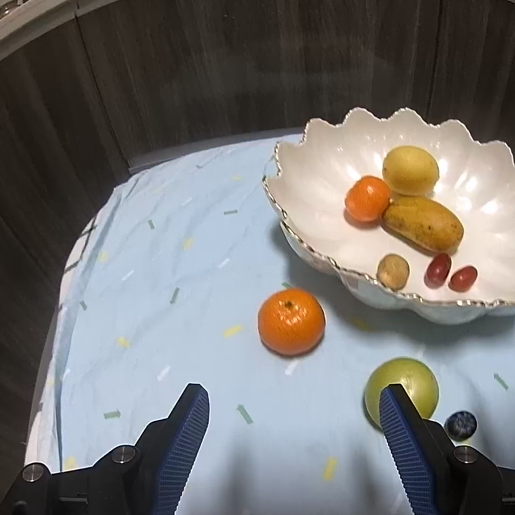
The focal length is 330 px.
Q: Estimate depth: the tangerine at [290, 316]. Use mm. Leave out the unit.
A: 223
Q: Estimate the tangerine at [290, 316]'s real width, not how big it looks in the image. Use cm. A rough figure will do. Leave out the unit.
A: 5
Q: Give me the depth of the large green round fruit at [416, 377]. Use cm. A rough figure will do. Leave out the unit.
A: 18
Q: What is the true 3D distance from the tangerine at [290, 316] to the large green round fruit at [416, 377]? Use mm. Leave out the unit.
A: 91
